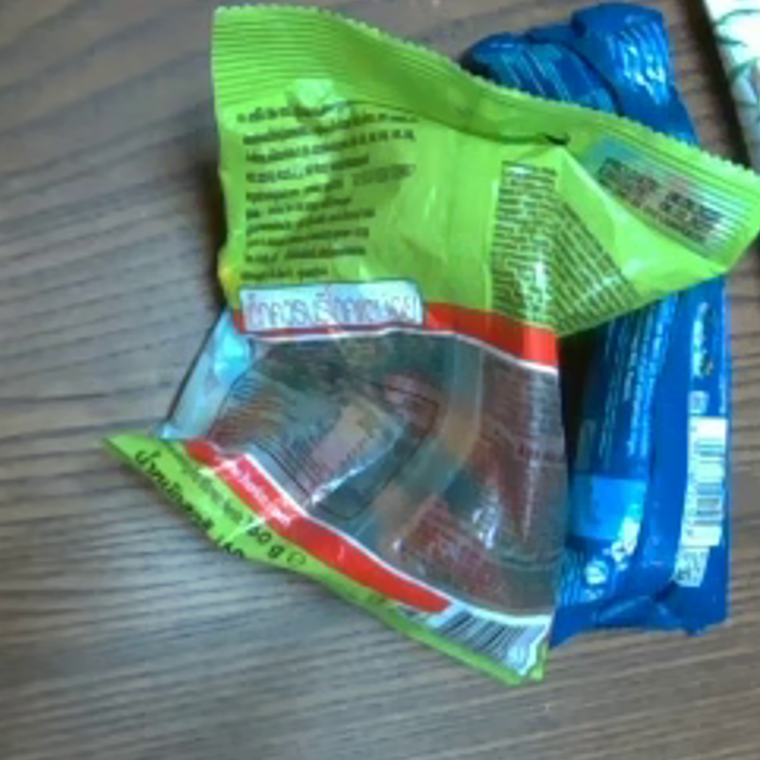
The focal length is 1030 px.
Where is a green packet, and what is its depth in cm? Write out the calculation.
Pixel: (468, 216)
Edge pixels: (280, 562), (504, 90)
Span in pixels = sqrt((504 - 280)**2 + (562 - 90)**2) = 522 px
Real span ~ 12.7 cm
Depth = focal length * real span / span in pixels = 1030 * 12.7 / 522 = 25.1 cm
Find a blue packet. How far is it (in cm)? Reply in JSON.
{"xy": [651, 455], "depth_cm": 28.0}
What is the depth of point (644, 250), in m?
0.254
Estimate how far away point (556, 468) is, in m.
0.256
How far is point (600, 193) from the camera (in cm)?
25.0
